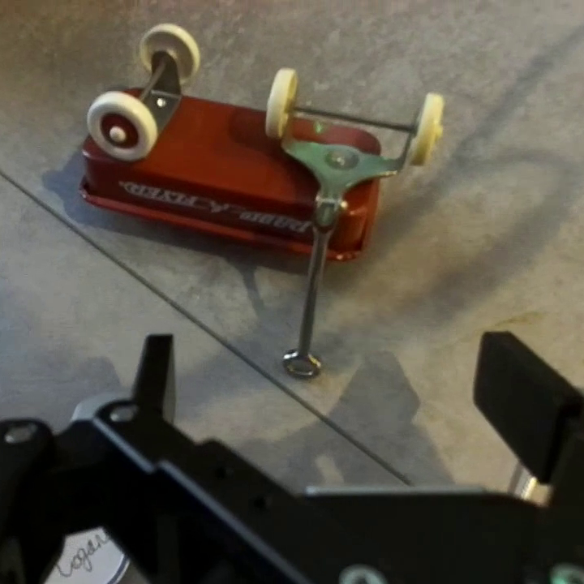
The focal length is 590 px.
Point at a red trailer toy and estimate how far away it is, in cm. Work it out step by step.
Location: (239, 173)
Endpoints: (97, 97), (369, 237)
Apparent size = sqrt((369 - 97)^2 + (237 - 97)^2) = 306 px
Physical size ≈ 9.3 cm
Depth = focal length * physical size / apparent size = 590 * 9.3 / 306 = 17.9 cm
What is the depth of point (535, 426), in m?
0.134
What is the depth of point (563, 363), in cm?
18.7
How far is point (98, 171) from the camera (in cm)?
19.1
